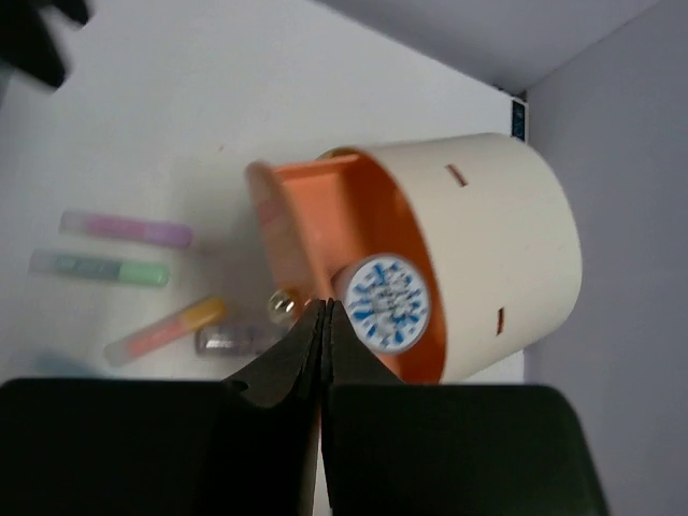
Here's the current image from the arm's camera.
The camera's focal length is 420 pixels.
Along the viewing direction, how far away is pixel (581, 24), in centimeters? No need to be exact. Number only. 62
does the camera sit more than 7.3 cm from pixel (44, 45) yes
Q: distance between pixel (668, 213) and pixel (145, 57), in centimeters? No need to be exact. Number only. 65
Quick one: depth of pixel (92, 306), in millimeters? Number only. 408
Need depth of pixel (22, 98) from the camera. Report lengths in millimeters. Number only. 410
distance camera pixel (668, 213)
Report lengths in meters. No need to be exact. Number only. 0.51
